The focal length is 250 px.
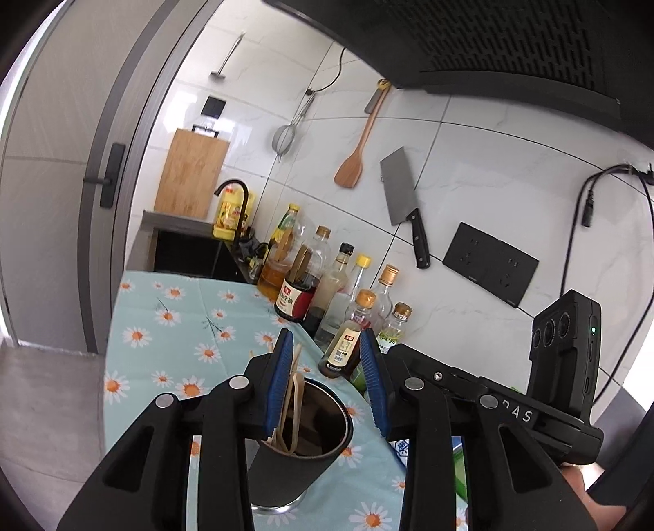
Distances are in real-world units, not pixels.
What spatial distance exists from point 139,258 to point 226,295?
0.31m

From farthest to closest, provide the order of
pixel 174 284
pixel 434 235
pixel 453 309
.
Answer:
pixel 174 284 > pixel 434 235 > pixel 453 309

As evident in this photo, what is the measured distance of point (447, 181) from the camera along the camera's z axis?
1.482 ft

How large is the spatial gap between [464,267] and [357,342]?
0.26 meters

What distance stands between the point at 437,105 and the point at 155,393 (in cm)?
80.6

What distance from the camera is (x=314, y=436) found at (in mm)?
232

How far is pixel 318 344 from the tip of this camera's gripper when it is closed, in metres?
0.48

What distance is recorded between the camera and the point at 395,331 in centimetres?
46.2

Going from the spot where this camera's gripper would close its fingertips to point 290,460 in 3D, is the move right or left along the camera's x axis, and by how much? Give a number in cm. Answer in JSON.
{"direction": "left", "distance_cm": 2.9}

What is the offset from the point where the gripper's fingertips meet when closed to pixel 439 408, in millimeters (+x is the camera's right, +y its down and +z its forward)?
(34, 6, -67)

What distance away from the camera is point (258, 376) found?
0.277 ft

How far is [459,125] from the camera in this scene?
1.403 ft

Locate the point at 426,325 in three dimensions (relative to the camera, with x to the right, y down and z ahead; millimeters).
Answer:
(191, 103, 462)

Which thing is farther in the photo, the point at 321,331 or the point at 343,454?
the point at 321,331

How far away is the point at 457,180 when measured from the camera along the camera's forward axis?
0.43 m

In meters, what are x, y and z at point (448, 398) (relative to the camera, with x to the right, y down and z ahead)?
(0.040, 0.042, 0.070)

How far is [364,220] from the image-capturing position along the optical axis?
2.032ft

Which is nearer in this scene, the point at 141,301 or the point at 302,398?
the point at 302,398

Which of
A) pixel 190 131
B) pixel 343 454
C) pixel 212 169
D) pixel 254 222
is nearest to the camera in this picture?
pixel 343 454

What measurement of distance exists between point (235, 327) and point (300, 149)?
28.82 inches

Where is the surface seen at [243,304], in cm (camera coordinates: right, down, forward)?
(-22.7, 8.2, 64.1)

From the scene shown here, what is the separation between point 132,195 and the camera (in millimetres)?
789

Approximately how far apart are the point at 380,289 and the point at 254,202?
0.85m

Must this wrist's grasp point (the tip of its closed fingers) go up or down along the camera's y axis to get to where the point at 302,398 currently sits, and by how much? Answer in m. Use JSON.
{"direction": "down", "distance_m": 0.097}

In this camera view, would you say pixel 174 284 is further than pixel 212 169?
No

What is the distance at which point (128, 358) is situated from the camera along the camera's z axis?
12.08 inches

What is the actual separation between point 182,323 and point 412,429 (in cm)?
52.2
